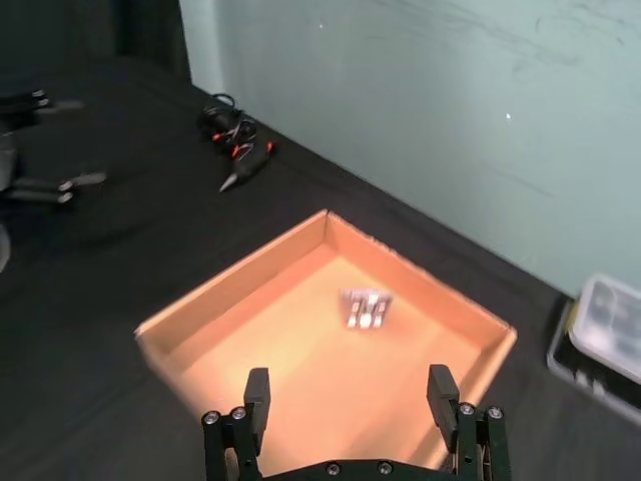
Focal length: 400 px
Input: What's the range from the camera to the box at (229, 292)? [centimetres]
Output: Roughly 32.6 centimetres.
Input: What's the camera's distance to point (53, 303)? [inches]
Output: 12.7 inches or so.
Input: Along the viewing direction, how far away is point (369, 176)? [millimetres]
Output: Close to 869 millimetres.
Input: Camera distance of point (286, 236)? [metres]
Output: About 0.354 metres.
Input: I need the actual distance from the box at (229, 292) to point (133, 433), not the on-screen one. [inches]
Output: I get 4.7 inches.
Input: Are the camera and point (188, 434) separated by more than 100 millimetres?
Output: Yes.
